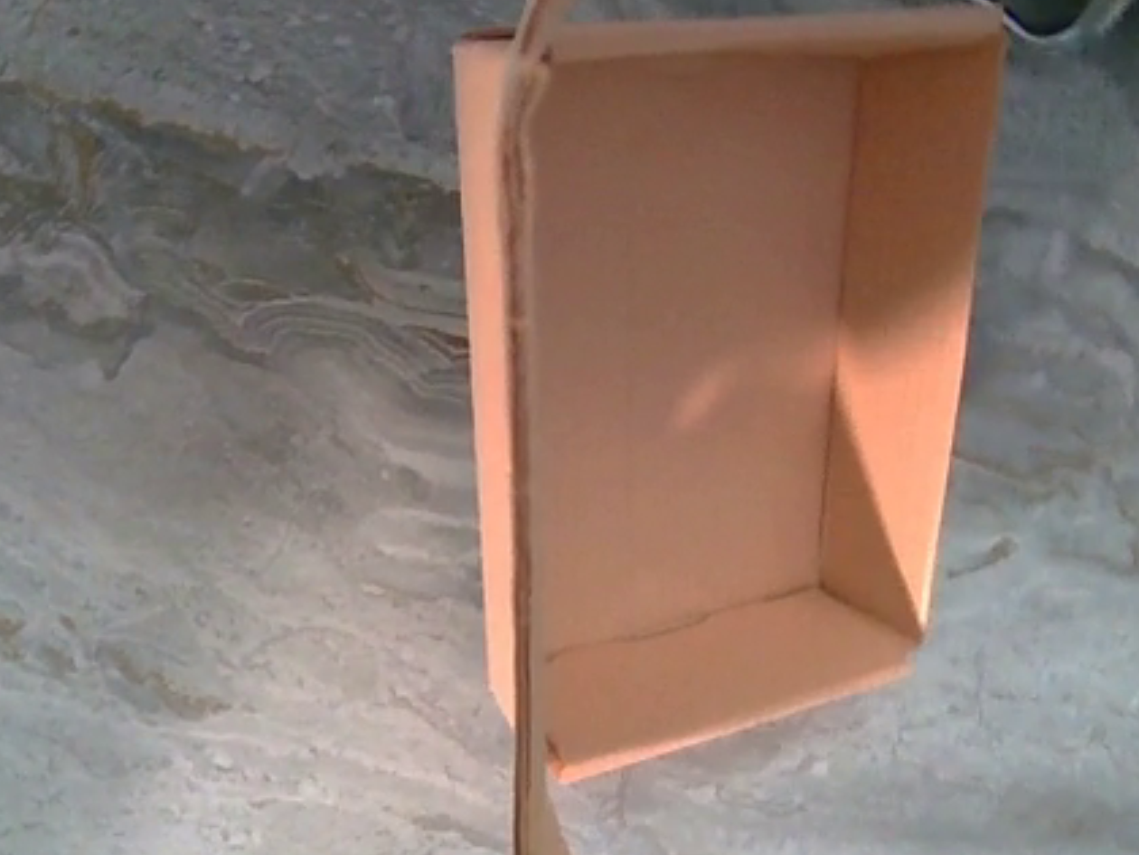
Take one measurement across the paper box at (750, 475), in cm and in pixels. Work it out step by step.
Physical size ≈ 15.1 cm
Edge pixels: (726, 22), (764, 721)
Size in pixels = √((764 − 726)² + (721 − 22)²) = 700 px
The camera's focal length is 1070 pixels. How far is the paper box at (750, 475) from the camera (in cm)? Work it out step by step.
Depth = focal length × physical size ÷ size in pixels = 1070 × 15.1 ÷ 700 = 23.1 cm
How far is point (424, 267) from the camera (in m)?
0.281
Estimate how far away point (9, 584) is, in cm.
26.5
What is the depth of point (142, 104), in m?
0.266
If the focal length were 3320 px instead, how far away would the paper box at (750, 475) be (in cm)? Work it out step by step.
Depth = focal length × physical size ÷ size in pixels = 3320 × 15.1 ÷ 700 = 71.6 cm
